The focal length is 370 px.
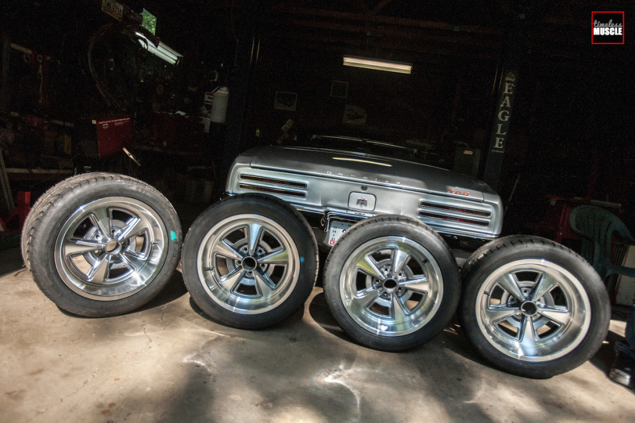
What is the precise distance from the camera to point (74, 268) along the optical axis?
2.54 metres

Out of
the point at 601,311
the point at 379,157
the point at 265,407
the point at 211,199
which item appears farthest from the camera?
the point at 211,199

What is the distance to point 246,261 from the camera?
270 cm

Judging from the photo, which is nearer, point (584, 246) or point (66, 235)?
point (66, 235)

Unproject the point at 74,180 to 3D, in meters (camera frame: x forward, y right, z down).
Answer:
(2.55, -1.68, -0.21)

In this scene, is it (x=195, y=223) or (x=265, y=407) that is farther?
(x=195, y=223)

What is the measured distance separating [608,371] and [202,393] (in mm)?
2980

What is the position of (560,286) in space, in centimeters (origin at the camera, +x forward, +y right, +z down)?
(260, 171, 53)

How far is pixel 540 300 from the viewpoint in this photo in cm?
263

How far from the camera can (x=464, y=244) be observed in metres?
3.33

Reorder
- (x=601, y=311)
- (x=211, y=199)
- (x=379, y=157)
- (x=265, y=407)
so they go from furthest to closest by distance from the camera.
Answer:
1. (x=211, y=199)
2. (x=379, y=157)
3. (x=601, y=311)
4. (x=265, y=407)

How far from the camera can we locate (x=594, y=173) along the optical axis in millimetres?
6773

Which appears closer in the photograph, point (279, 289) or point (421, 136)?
point (279, 289)

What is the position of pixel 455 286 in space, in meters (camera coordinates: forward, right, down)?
(2.50, 0.94, 0.51)

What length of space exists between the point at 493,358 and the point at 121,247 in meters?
2.73

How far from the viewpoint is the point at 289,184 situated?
311cm

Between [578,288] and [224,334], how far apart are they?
2438 millimetres

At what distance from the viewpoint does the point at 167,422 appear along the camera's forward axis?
1.69 metres

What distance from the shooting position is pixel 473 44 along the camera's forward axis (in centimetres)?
665

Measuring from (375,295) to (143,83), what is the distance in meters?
7.33

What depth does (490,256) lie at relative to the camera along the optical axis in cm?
255

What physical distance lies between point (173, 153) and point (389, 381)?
679 cm

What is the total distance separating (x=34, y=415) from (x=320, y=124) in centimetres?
830
